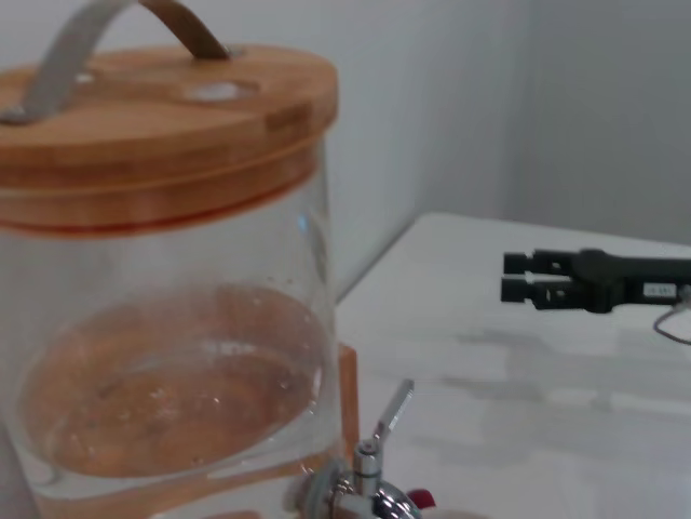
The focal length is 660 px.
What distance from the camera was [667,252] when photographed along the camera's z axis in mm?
663

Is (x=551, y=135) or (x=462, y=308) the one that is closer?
(x=462, y=308)

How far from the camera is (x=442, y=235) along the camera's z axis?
2.400ft

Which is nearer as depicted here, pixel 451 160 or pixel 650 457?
pixel 650 457

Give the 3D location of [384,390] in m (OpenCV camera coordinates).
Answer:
(0.037, 0.099, 0.509)

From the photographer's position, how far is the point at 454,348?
1.806ft

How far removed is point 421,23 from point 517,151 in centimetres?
39.7

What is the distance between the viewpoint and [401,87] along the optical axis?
25.53 inches

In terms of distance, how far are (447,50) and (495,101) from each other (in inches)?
8.71

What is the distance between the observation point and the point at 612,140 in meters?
0.937

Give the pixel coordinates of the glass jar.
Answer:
[162, 357]

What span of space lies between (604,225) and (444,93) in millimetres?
402

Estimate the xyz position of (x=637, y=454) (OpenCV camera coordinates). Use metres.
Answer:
(0.199, 0.128, 0.440)

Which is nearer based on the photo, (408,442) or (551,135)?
(408,442)

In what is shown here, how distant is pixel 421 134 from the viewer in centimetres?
72.6

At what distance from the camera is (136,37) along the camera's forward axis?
0.360 meters

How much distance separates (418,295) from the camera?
62.6cm

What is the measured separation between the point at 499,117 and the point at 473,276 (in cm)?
40.0
